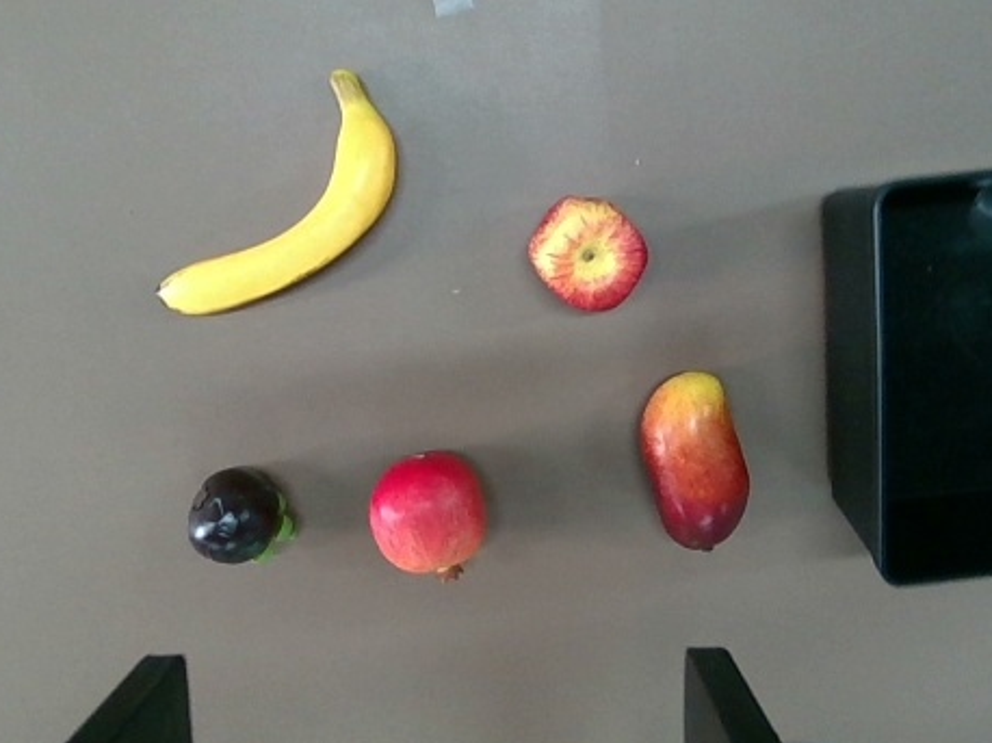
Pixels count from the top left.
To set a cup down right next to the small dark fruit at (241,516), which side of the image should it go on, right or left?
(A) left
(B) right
A
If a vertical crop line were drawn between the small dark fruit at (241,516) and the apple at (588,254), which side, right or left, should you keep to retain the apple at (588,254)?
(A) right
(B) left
A
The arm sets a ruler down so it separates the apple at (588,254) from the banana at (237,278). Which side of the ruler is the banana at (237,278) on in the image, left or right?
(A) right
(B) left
B
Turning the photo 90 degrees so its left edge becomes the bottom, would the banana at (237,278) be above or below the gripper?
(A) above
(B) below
B
